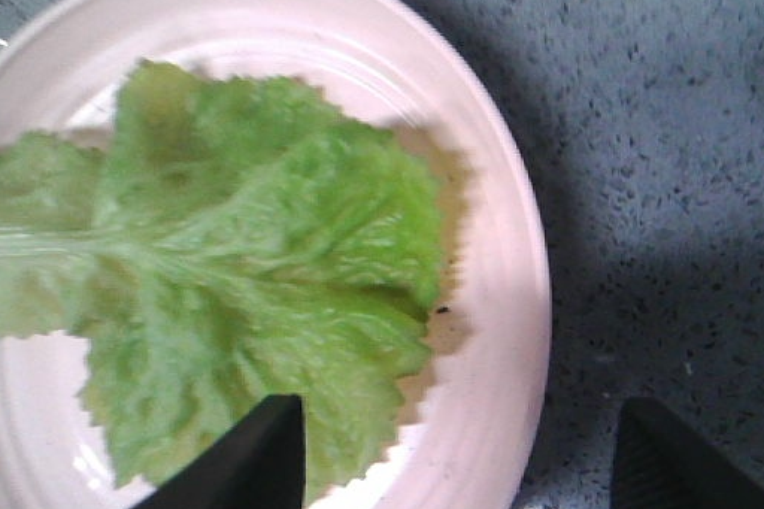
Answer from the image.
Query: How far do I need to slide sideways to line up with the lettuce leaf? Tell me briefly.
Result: 5.8 cm to the left.
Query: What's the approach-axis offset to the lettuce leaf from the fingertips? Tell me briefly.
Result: Looks like 8.5 cm.
